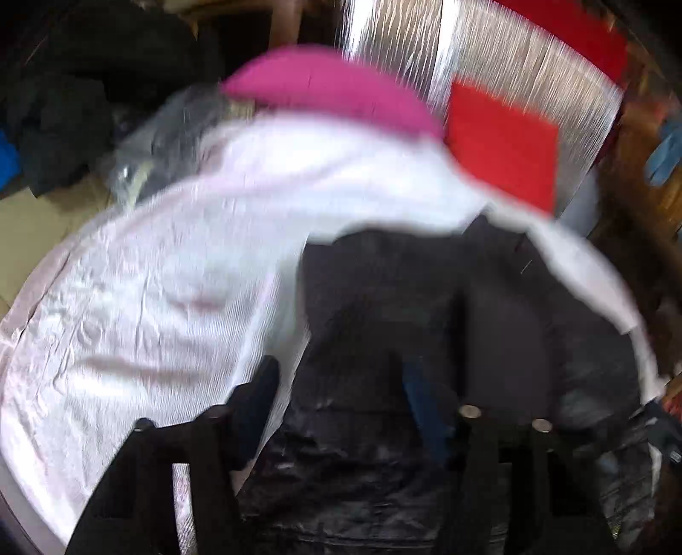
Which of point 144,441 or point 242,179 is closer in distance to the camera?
point 144,441

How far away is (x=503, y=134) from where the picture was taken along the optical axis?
539mm

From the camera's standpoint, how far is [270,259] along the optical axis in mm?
276

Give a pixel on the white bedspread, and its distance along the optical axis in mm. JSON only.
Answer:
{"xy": [149, 299], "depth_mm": 224}

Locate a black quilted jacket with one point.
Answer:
(426,299)

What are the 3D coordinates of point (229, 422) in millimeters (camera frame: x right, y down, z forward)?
(-34, 40, 69)

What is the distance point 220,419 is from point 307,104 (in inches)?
18.70

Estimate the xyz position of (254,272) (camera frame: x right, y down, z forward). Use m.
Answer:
(-0.087, -0.021, 0.260)

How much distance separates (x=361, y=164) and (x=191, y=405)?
415 millimetres

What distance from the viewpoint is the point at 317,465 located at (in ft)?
0.408

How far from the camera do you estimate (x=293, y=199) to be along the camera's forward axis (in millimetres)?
370

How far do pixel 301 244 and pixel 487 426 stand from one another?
0.273m

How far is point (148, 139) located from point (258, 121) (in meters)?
0.211

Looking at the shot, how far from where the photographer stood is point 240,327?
215 millimetres

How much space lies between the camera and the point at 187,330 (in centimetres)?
20.8

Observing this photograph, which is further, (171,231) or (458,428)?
(171,231)

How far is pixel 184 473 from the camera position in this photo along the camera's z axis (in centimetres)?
12.6

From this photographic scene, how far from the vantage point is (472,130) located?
1.820 feet
